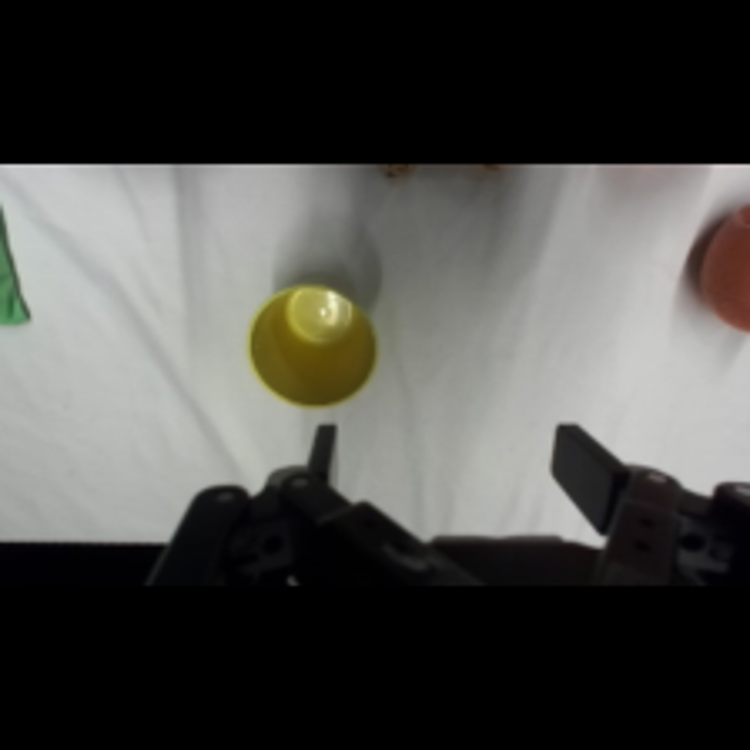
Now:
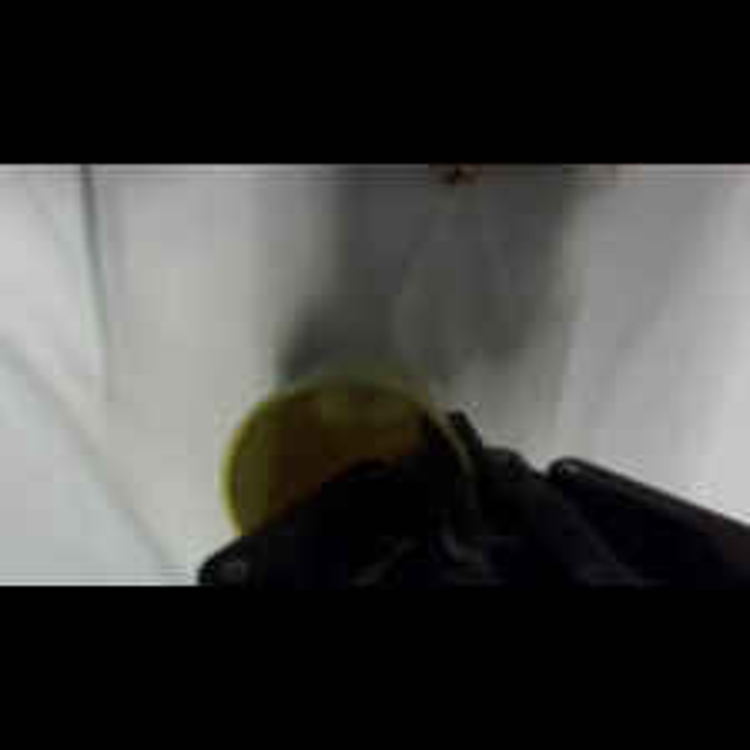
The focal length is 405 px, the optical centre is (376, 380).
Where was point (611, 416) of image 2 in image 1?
[502, 335]
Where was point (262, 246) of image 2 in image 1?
[270, 215]
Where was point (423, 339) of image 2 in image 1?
[376, 280]
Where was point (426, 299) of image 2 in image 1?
[378, 253]
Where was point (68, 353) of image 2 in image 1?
[144, 284]
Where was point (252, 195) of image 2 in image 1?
[264, 181]
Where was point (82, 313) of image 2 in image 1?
[153, 257]
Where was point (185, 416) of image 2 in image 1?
[221, 328]
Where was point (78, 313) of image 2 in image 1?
[151, 257]
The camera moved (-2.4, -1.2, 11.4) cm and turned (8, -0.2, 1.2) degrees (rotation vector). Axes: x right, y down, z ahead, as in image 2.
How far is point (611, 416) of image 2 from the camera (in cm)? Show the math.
Match in image 1: (502, 335)
Lens distortion: small
Corrected for the turn = (502, 335) rotated by (-8, 0.2, -1.2) degrees = (502, 389)
Disparity in x = 502 - 611 = -109 px
Pixels from centre = 502 - 376 = 126 px
Depth = (focal length * move right - pixels from centre * move ahead) / disparity = (405 * (-2.4) - 126 * 11.4) / (-109) = (-972 - 1436.4) / (-109) = -2408.4 / (-109) = 22.1 cm
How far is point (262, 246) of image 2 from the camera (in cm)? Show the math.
Match in image 1: (270, 215)
Lens distortion: small
Corrected for the turn = (270, 215) rotated by (-8, 0.2, -1.2) degrees = (273, 280)
Disparity in y = 280 - 246 = 34 px
Pixels from centre = 280 - 380 = -100 px
Depth = (focal length * move down - pixels from centre * move ahead) / disparity = (405 * (-1.2) - (-100) * 11.4) / 34 = (-486 - (-1140)) / 34 = 654 / 34 = 19.2 cm
